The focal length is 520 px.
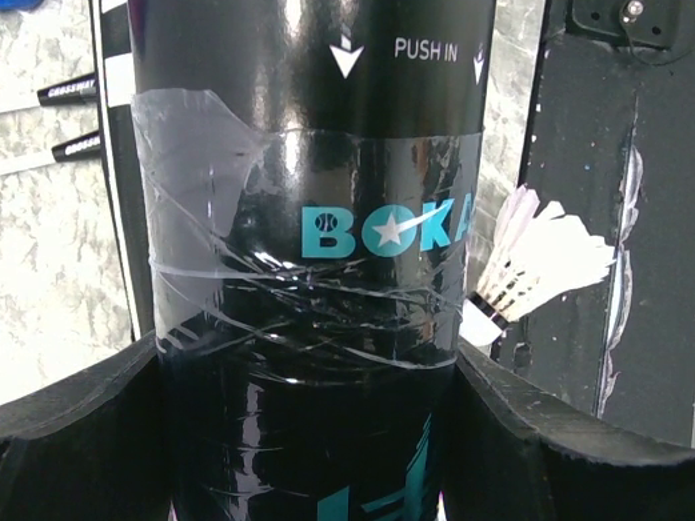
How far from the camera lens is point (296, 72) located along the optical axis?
2.72 inches

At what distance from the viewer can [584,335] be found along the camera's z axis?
0.30m

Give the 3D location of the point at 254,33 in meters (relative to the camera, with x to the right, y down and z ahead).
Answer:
(-0.012, -0.030, 0.069)

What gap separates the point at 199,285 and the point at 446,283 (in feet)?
0.13

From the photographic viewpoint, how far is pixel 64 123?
0.30 meters

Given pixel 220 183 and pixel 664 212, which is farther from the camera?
pixel 664 212

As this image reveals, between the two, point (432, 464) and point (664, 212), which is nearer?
point (432, 464)

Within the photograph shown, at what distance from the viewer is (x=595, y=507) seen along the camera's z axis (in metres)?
0.05

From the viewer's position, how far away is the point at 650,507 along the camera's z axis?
4.8 centimetres

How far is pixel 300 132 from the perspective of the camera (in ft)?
0.23

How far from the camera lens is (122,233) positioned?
0.854 ft

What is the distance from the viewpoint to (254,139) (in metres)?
0.07

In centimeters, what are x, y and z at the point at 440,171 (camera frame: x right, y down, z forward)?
(1.4, -1.4, 8.0)

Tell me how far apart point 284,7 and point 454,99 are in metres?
0.03

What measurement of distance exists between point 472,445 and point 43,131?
12.09 inches

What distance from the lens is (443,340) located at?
9.3cm

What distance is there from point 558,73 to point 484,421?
0.30m

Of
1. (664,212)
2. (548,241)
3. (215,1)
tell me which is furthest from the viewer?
(664,212)

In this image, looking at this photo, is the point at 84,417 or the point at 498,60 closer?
the point at 84,417

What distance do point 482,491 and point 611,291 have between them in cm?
25.0

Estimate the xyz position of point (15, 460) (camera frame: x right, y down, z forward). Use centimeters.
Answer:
(-3.9, 2.4, 5.9)

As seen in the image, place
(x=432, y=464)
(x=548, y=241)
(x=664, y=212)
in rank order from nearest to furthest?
(x=432, y=464)
(x=548, y=241)
(x=664, y=212)

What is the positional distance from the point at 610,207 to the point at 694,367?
0.10 metres
